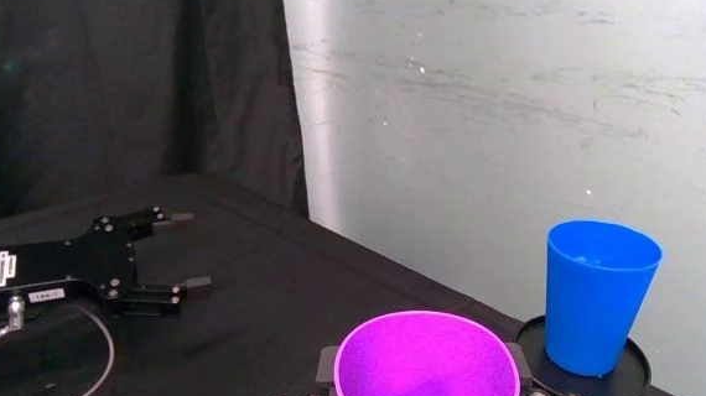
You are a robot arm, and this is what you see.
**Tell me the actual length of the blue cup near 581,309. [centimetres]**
It measures roughly 9.6 cm.

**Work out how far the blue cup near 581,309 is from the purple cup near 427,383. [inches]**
That's roughly 5.9 in.

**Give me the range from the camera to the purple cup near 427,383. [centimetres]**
Depth: 16.5 cm.

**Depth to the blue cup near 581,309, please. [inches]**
Approximately 10.9 in.

